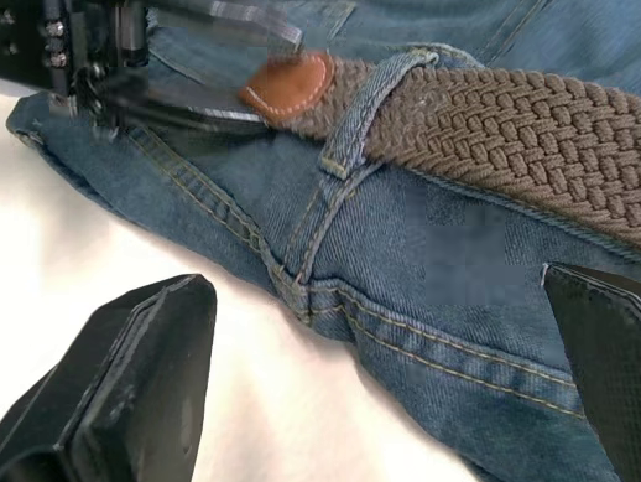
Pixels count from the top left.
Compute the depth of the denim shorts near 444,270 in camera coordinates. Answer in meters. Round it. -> It's 0.15 meters away.
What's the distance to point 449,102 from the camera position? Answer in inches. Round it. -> It's roughly 6 inches from the lens.
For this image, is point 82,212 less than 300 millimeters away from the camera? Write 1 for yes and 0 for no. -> 1
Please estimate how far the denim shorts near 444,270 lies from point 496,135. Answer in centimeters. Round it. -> Roughly 5 centimeters in a straight line.
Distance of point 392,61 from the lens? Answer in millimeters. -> About 173 millimeters.
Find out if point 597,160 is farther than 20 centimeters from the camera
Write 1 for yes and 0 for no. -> 0
